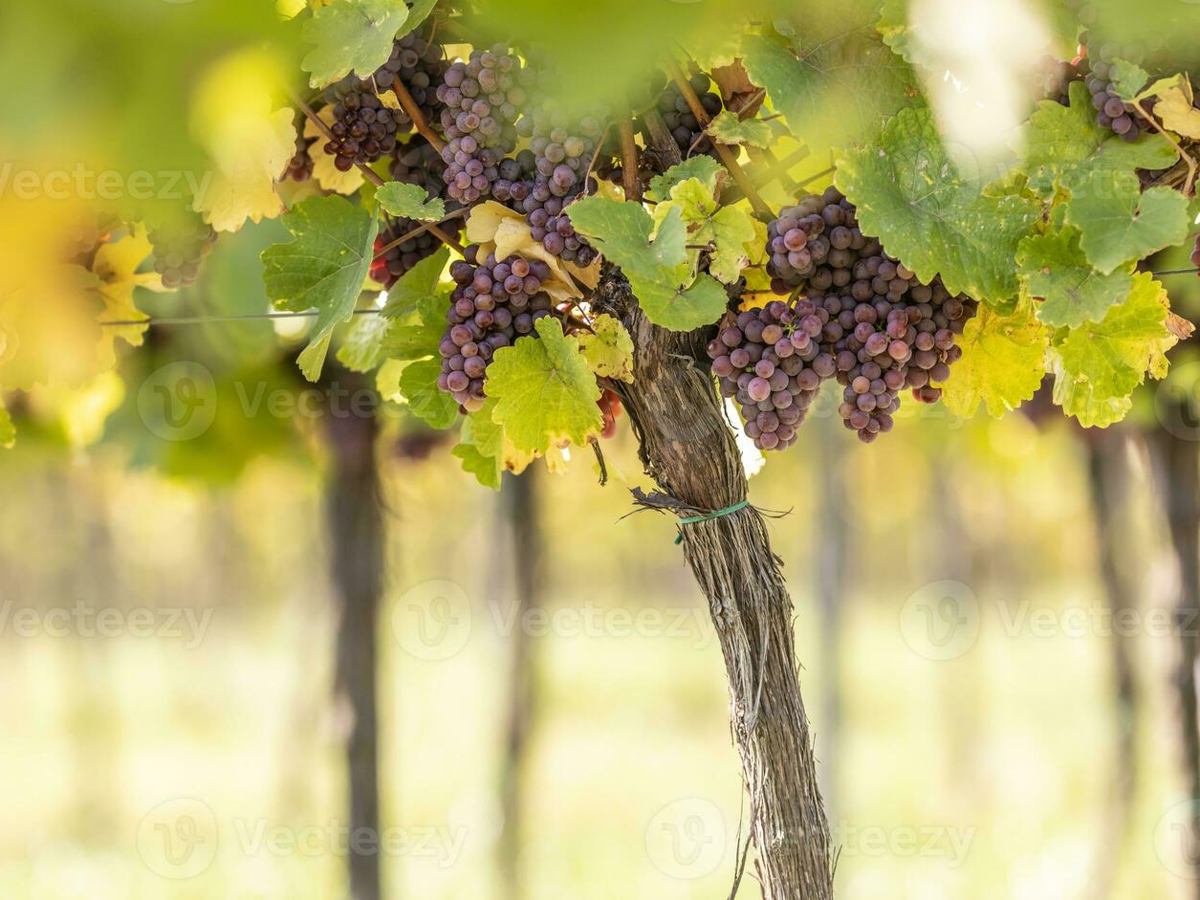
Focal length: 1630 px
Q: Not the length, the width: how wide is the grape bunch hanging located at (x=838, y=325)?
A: 13.9cm
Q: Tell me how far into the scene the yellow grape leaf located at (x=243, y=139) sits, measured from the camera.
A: 94.8cm
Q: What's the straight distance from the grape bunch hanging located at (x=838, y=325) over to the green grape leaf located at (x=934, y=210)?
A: 8.3cm
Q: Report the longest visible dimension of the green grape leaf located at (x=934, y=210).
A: 11.4cm
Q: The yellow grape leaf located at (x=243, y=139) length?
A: 10.5cm
